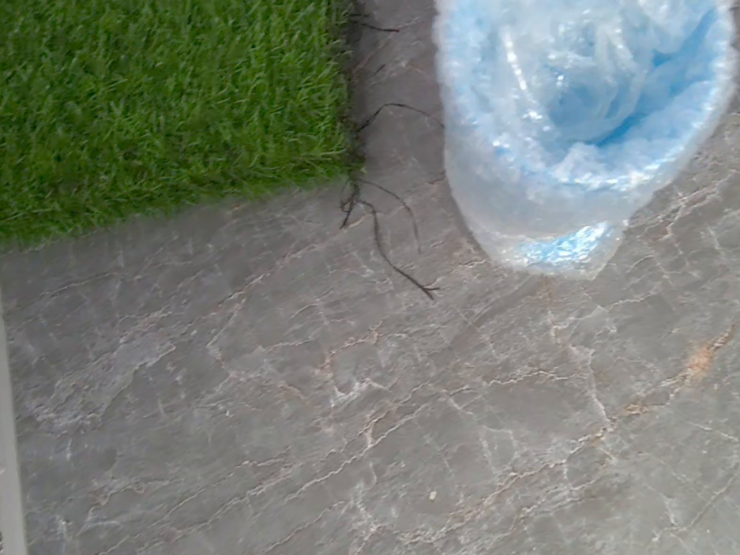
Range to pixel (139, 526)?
366 mm.
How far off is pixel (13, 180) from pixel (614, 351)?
372 mm.
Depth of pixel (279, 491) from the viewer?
338 mm.
